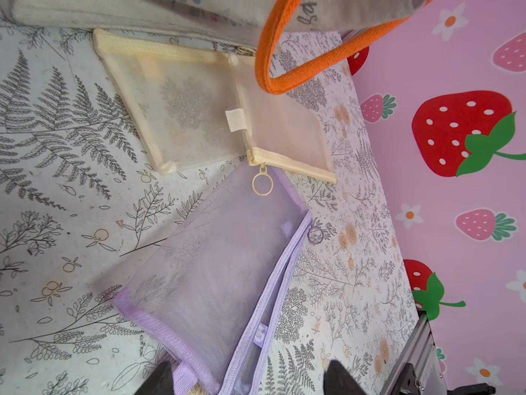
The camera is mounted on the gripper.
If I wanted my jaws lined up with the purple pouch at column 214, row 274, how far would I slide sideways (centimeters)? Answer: Estimate: 3.7 centimeters left.
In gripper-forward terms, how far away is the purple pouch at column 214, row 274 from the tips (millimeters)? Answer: 126 millimeters in the pointing direction.
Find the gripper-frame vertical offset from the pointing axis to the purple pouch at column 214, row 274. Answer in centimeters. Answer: Move the gripper 5.2 centimeters down.
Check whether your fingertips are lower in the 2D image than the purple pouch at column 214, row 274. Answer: Yes.
